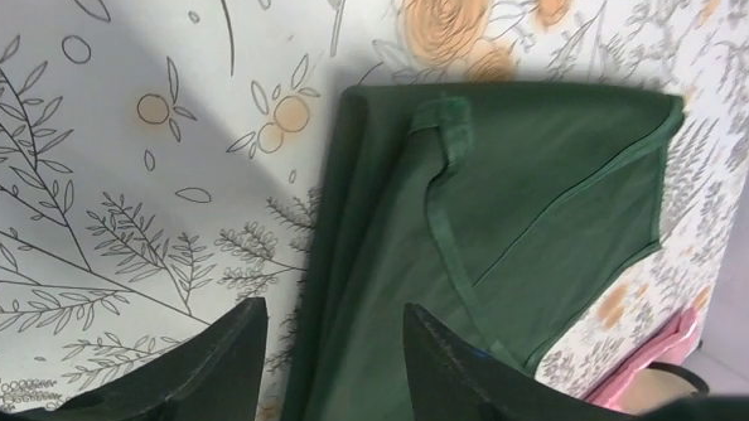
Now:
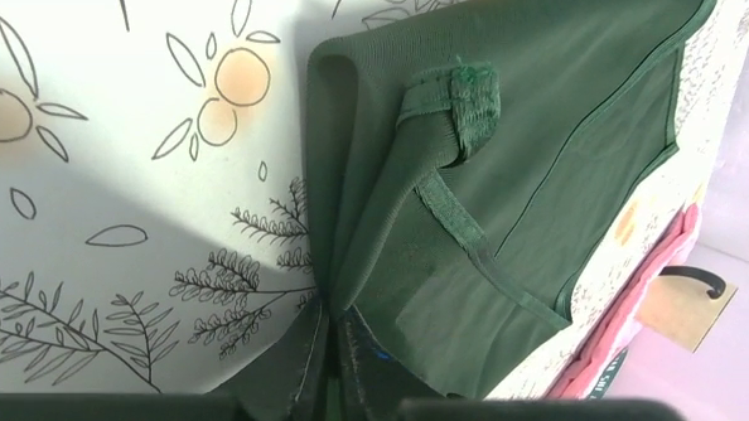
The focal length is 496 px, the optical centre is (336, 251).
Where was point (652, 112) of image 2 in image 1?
[634, 207]
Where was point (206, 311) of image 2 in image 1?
[234, 264]
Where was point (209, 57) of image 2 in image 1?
[274, 98]
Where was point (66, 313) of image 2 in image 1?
[151, 235]
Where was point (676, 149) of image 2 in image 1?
[659, 247]
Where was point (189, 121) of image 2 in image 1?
[253, 133]
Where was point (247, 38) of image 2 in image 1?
[299, 91]
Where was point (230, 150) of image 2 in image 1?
[274, 157]
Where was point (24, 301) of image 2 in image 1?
[131, 220]
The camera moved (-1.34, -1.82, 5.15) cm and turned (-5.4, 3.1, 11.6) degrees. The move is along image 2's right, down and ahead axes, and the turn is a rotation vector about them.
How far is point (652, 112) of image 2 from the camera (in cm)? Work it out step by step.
Match in image 1: (634, 207)
Lens distortion: small
Corrected for the turn = (634, 207) rotated by (5.4, -3.1, -11.6) degrees = (585, 106)
Disparity in x = 585 − 652 = -67 px
Pixels from centre = 585 − 336 = 249 px
Depth = (focal length × move right − pixels from centre × move ahead) ÷ disparity = (496 × (-1.34) − 249 × 5.15) ÷ (-67) = (-664.64 − 1282.35) ÷ (-67) = -1946.99 ÷ (-67) = 29.1 cm
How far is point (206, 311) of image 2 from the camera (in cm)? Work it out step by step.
Match in image 1: (234, 264)
Lens distortion: small
Corrected for the turn = (234, 264) rotated by (5.4, -3.1, -11.6) degrees = (206, 241)
Disparity in y = 241 − 311 = -70 px
Pixels from centre = 241 − 251 = -10 px
Depth = (focal length × move down − pixels from centre × move ahead) ÷ disparity = (496 × (-1.82) − (-10) × 5.15) ÷ (-70) = (-902.72 − (-51.5)) ÷ (-70) = -851.22 ÷ (-70) = 12.2 cm
